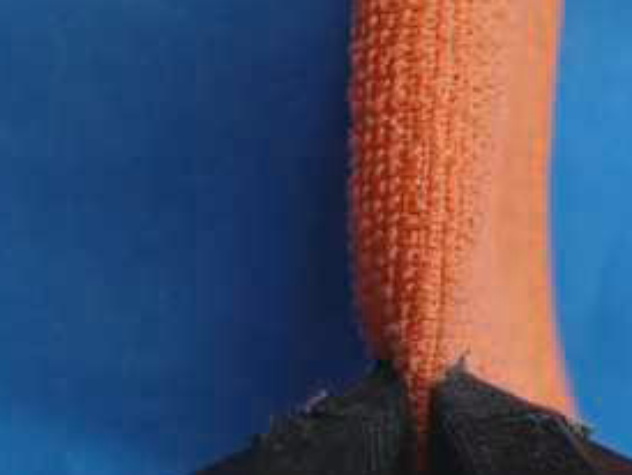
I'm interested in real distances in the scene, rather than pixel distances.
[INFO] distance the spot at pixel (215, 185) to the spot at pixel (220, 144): 9 mm
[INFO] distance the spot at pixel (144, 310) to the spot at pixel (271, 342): 27 mm
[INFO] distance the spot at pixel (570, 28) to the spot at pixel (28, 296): 130 mm
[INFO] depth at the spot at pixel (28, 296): 299 mm
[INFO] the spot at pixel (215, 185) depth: 309 mm
